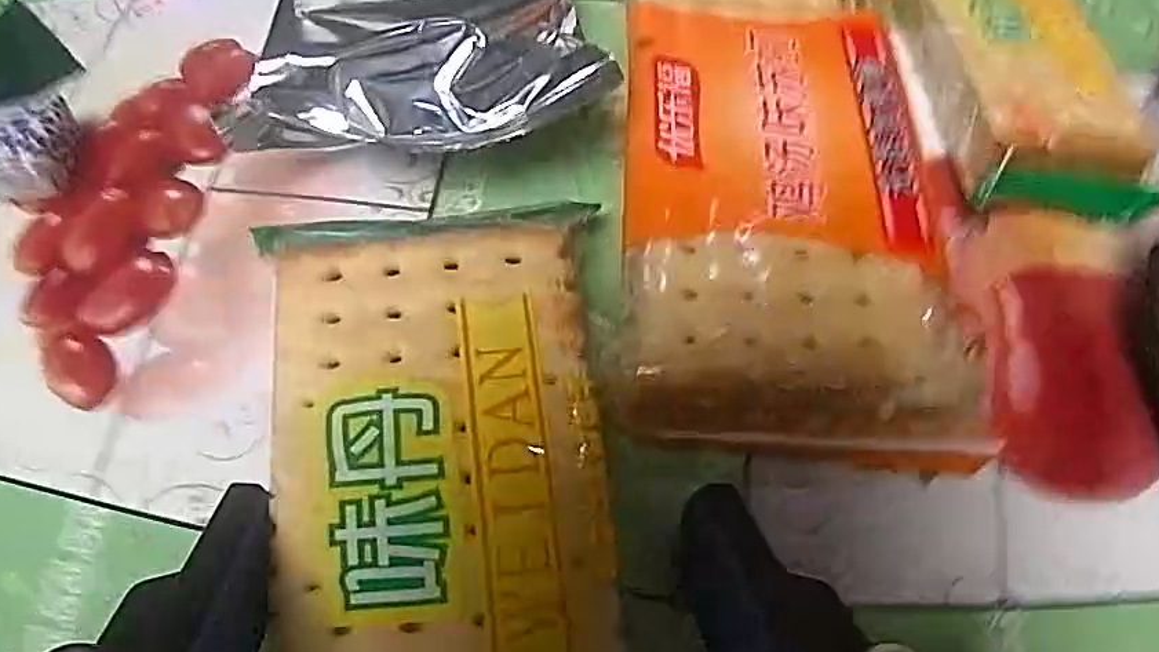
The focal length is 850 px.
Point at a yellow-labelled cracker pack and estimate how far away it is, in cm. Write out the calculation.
Location: (451, 506)
Edges: (276, 534), (613, 508)
Span in pixels = √((613 − 276)² + (534 − 508)²) = 338 px
Actual span ≈ 4.6 cm
Depth = focal length × actual span / span in pixels = 850 × 4.6 / 338 = 11.6 cm
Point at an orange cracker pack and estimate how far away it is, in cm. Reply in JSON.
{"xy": [788, 217], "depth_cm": 13.0}
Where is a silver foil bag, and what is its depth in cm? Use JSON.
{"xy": [423, 37], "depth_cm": 15.4}
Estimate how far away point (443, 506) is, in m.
0.112
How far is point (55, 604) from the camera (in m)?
0.124
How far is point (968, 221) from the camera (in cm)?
15.1
